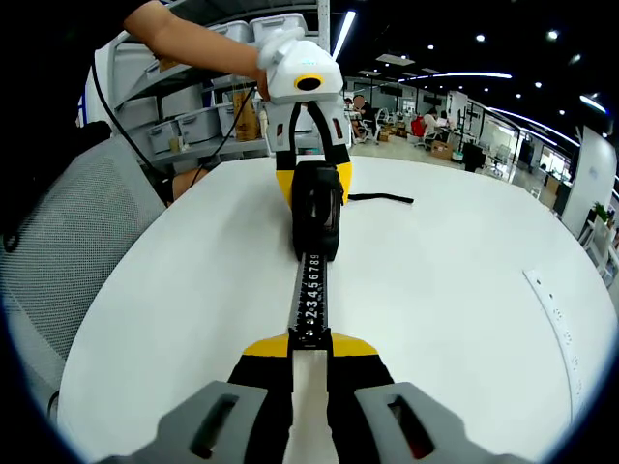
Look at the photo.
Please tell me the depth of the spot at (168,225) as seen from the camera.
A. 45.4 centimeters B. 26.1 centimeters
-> B
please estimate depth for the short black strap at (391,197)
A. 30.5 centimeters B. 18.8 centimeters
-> A
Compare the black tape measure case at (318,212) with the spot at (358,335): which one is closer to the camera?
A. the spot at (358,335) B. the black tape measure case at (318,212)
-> A
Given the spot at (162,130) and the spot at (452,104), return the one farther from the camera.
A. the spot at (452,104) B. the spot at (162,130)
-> A
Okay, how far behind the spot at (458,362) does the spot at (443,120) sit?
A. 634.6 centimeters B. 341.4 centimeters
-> B
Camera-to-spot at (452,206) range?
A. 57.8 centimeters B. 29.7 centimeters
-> B
